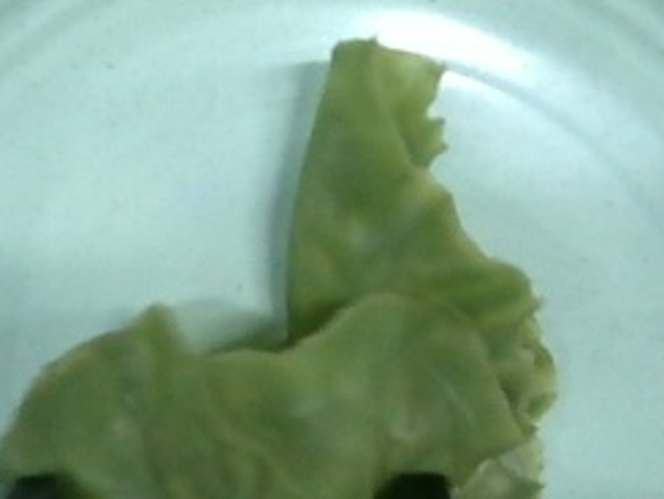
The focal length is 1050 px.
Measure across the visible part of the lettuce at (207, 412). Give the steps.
Physical span ≈ 7.7 cm
Endpoints: (20, 412), (543, 412)
Span in the image = 543 - 20 = 523 px
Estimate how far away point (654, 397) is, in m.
0.159
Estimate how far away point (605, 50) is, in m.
0.152
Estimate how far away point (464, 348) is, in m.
0.148
